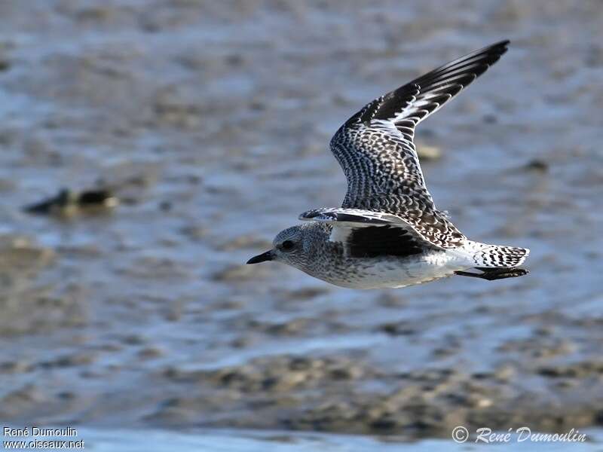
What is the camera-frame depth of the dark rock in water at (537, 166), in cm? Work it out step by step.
Opposite edges: (524, 165), (549, 168)
Physical span parallel to the image plane ≈ 26.7 cm
Span in pixels = sqrt((549 - 524)^2 + (168 - 165)^2) = 25 px
Focal length ≈ 1460 px
Distance from the camera = focal length * physical span / span in pixels = 1460 * 26.7 / 25 = 1559.3 cm
